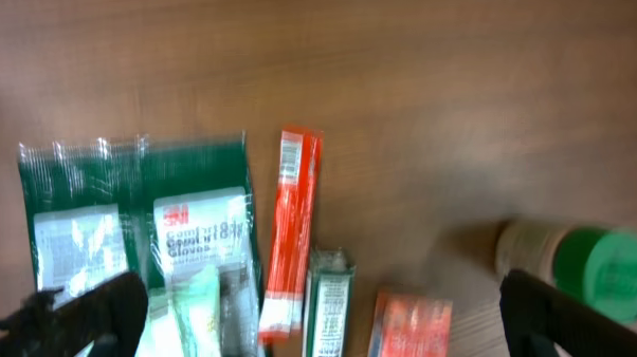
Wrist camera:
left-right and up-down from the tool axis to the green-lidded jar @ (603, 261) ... 0.19 m to the right, 0.09 m down.
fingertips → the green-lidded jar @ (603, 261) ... 0.23 m.
